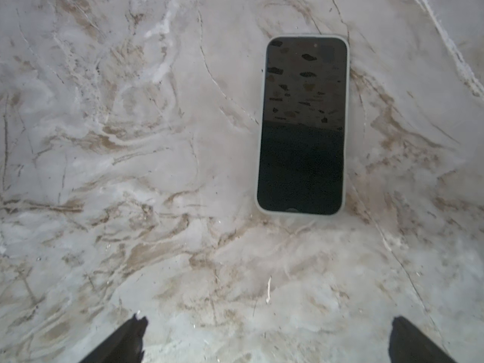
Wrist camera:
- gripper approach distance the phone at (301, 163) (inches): 5.4
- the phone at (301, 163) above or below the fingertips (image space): above
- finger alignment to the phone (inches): 1.2 right; 0.3 up
